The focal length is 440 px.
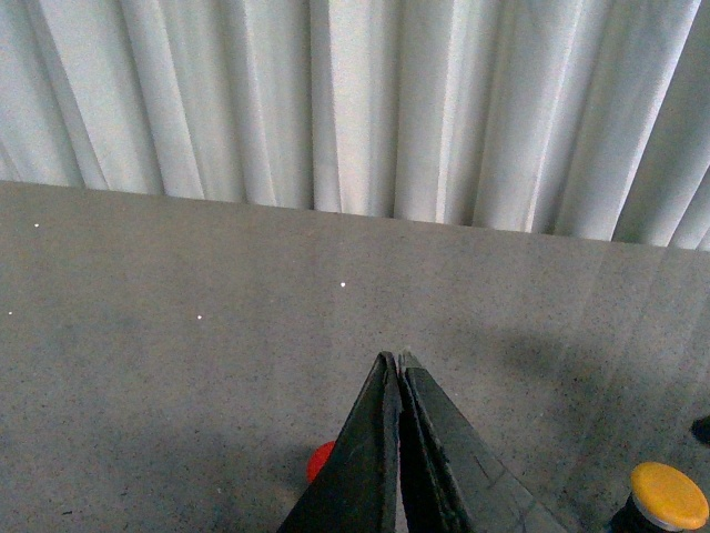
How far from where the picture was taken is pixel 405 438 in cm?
8.4

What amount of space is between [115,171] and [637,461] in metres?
0.806

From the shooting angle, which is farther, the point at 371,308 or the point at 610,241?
the point at 610,241

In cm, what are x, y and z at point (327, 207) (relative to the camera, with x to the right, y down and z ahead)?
(-4.3, -10.6, 71.8)

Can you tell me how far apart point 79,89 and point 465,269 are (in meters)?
0.630

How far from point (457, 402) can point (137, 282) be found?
0.418 metres

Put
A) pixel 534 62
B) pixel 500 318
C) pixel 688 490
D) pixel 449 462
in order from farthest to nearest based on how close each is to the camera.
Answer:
pixel 534 62, pixel 500 318, pixel 688 490, pixel 449 462

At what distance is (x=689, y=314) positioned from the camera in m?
0.510

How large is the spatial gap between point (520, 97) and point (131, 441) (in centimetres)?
58.2

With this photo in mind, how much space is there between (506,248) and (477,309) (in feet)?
0.573

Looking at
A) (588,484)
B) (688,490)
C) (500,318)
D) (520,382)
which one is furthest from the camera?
(500,318)

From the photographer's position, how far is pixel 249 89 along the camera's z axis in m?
0.626

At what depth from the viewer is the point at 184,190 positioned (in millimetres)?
747

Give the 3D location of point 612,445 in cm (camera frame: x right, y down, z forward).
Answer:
(21.0, 14.0, 35.6)

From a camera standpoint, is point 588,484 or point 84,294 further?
point 84,294

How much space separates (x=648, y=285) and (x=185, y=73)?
0.694m

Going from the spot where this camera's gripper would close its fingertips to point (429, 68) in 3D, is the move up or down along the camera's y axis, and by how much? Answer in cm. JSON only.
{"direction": "up", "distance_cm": 28.5}

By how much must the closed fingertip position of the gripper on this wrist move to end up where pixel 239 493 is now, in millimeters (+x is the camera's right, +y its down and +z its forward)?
(-93, 140, 220)

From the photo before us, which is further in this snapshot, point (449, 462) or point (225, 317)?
point (225, 317)

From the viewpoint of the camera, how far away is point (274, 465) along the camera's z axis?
34.1cm

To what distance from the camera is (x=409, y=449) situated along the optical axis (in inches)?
3.22

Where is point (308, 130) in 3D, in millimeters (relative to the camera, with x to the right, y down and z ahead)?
(-69, -214, 665)

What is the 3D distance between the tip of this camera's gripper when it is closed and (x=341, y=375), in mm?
333

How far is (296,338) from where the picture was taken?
0.473 metres

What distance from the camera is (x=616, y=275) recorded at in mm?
582

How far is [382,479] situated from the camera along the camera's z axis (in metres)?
0.064

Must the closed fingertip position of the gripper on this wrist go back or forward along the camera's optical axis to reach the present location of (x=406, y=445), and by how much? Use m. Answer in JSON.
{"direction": "back", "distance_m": 0.018}
